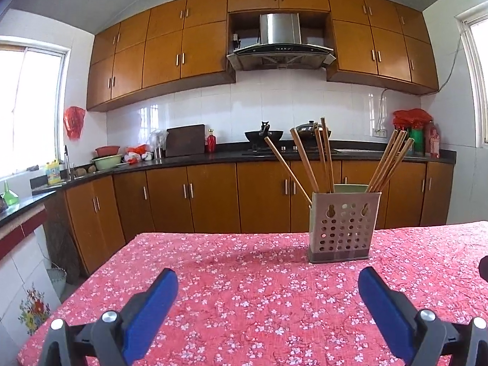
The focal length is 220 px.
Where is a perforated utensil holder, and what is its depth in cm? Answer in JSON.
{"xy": [342, 219], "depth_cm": 40.3}
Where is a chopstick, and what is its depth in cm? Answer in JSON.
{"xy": [409, 142], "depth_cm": 32.3}
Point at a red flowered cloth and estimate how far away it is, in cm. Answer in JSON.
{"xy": [267, 341], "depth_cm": 24.5}
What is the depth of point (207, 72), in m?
1.543
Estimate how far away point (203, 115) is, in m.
2.010
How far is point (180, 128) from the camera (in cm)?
199.7
